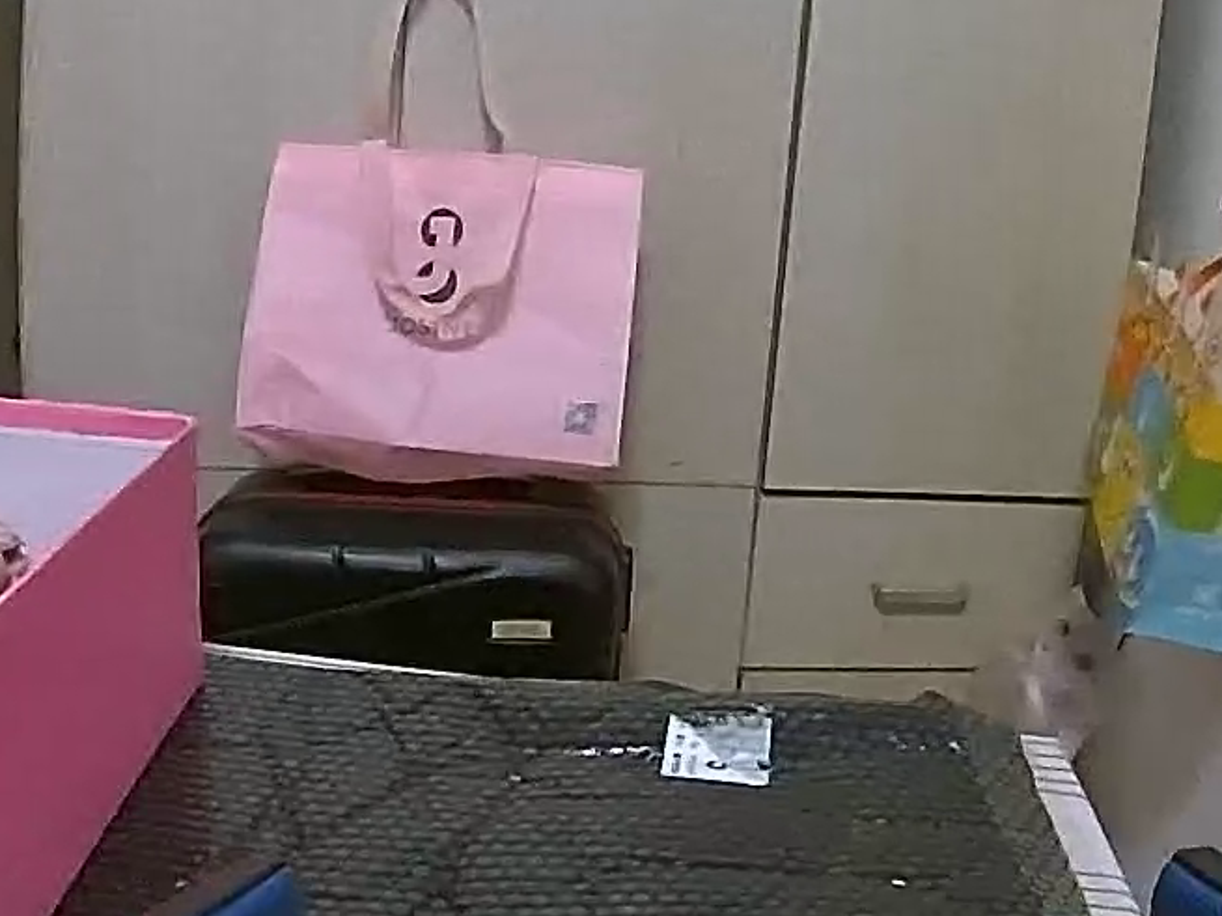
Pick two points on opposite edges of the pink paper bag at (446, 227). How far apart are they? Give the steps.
True size ≈ 31.0 cm
Opposite edges: (264, 210), (636, 246)
Apparent size = sqrt((636 - 264)^2 + (246 - 210)^2) = 374 px
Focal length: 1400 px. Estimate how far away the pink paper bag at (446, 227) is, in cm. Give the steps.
Depth = focal length * true size / apparent size = 1400 * 31.0 / 374 = 116.0 cm
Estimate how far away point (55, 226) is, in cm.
111.7
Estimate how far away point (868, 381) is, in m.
1.30
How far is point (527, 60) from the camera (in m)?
1.14
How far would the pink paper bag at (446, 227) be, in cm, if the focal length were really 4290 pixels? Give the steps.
Depth = focal length * true size / apparent size = 4290 * 31.0 / 374 = 355.6 cm
